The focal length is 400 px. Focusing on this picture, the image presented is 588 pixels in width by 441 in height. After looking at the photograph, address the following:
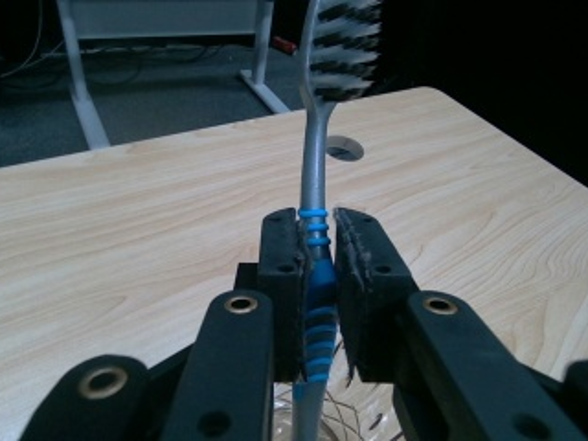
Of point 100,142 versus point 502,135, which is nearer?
point 502,135

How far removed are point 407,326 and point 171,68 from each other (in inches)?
80.24

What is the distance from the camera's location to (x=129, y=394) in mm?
53

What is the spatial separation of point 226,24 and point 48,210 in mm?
1671

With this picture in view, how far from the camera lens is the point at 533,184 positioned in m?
0.481

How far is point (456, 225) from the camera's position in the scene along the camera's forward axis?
1.317 ft

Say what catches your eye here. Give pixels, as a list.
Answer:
- toothbrush [316,212]

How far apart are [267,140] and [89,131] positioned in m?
1.187

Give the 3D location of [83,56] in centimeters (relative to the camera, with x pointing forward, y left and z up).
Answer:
(178.9, 97.2, 75.9)

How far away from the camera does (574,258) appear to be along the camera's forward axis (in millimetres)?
399

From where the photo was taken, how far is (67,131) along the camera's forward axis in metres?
1.401

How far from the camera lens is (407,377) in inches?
2.86

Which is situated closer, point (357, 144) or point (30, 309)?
point (30, 309)

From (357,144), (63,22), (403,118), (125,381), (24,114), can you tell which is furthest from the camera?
(24,114)

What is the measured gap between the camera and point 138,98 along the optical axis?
164.5 cm

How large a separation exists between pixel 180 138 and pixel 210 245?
0.485 feet

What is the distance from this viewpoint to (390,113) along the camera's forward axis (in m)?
0.540

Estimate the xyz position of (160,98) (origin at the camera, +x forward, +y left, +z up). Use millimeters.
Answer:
(1679, 571, 522)
